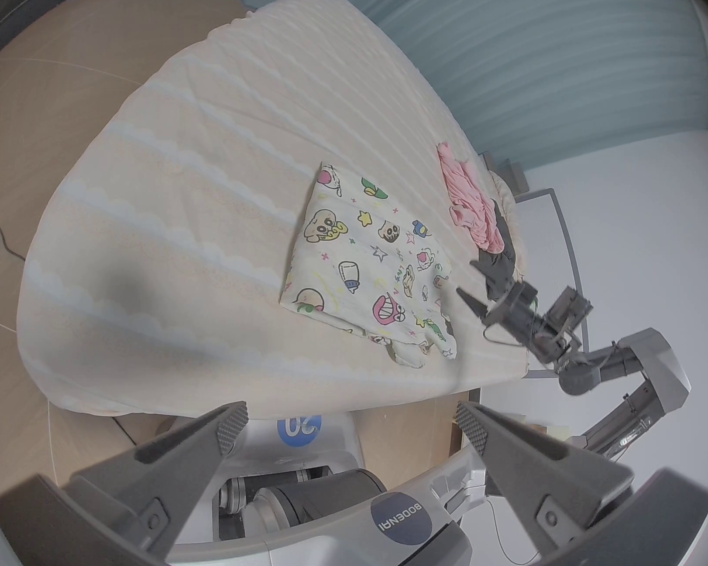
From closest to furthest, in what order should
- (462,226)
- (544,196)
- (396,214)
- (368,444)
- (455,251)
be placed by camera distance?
(396,214), (455,251), (462,226), (368,444), (544,196)

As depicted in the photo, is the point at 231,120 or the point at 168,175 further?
the point at 231,120

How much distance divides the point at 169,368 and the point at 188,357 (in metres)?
0.018

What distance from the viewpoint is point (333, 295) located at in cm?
23.1

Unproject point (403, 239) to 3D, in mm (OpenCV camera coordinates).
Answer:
(75, -67, 342)

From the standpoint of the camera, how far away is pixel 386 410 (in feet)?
3.126

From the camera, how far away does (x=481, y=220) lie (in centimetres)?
68.1

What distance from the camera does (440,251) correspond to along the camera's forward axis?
422 millimetres

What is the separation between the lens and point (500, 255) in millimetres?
793

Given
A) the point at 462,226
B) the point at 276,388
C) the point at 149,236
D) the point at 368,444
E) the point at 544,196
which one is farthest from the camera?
the point at 544,196

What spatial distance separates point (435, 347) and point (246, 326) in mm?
350

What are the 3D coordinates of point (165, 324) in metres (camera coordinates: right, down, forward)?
(-0.147, 0.030, 0.142)

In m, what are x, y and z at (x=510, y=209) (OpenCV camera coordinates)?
(1.097, -0.531, 1.379)

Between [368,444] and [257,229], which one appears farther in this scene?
[368,444]

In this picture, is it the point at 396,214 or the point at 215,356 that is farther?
the point at 396,214

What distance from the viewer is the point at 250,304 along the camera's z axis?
0.195 m

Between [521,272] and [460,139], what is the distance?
1.078m

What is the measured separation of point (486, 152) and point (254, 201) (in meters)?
2.240

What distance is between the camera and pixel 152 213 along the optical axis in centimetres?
14.7

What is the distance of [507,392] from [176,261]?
193.2 cm

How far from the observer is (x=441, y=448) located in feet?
3.994

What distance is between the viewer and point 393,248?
1.056 ft

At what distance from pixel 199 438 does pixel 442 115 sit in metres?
1.293
